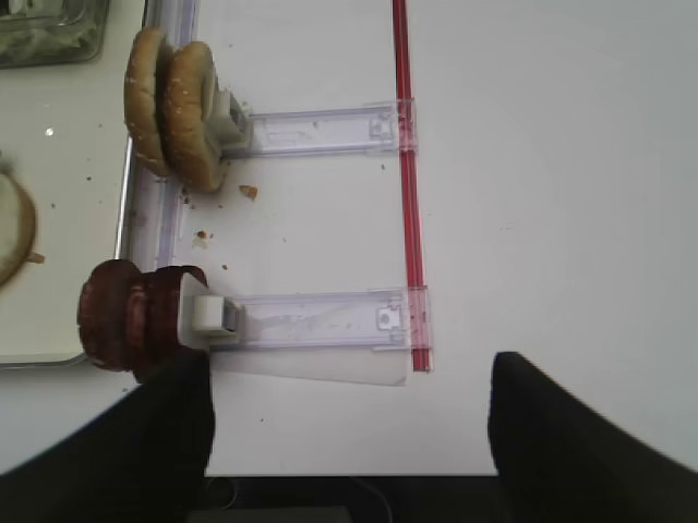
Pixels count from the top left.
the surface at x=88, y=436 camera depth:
8 centimetres.
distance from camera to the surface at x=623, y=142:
35 centimetres.
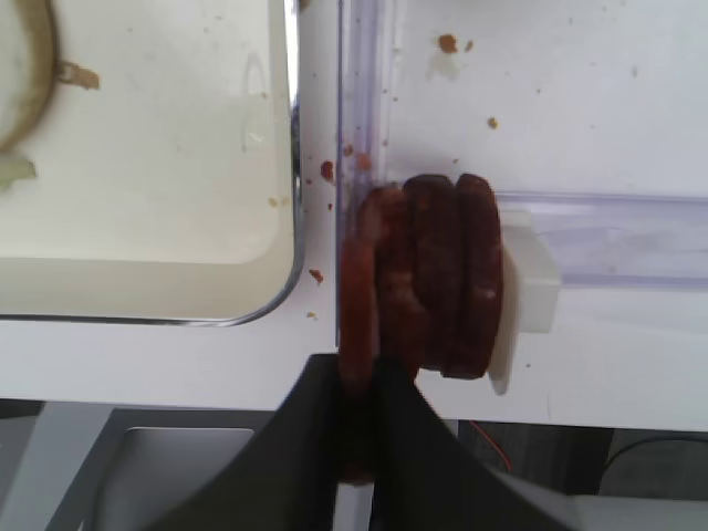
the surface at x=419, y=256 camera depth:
14 centimetres.
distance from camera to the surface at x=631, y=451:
126 centimetres.
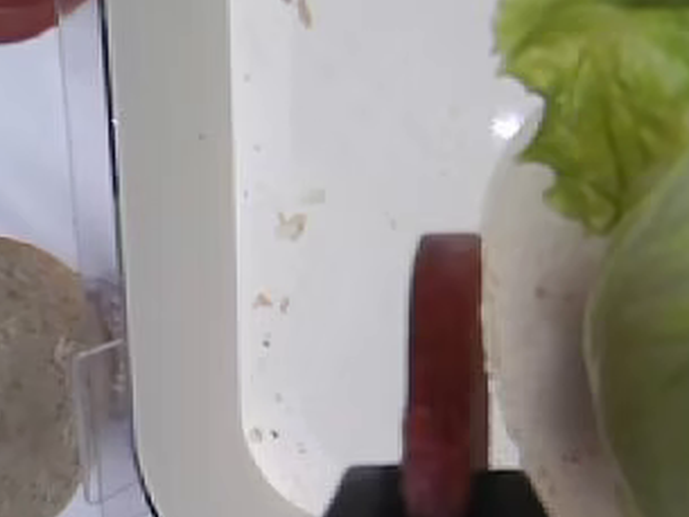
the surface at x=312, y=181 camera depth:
23 centimetres.
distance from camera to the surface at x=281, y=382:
25 centimetres.
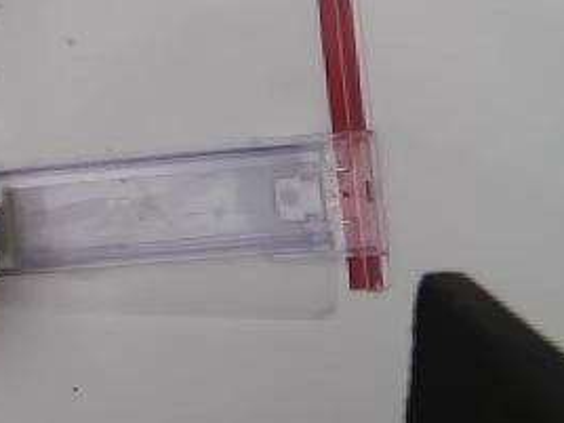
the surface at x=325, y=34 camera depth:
32 centimetres.
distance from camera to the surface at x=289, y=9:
31 centimetres.
